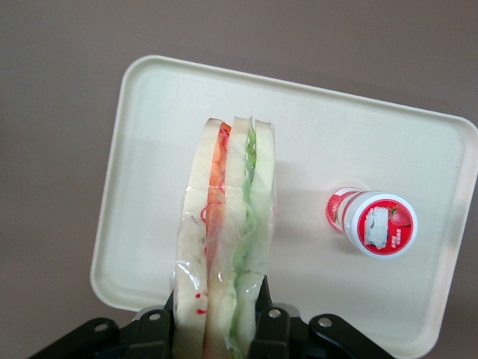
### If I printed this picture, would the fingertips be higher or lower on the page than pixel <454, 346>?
Higher.

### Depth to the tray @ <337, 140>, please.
29.9 centimeters.

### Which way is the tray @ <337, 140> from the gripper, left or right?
Right.

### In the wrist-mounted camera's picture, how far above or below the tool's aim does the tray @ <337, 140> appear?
Up 7.3 centimeters.

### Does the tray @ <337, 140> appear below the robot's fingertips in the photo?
No.

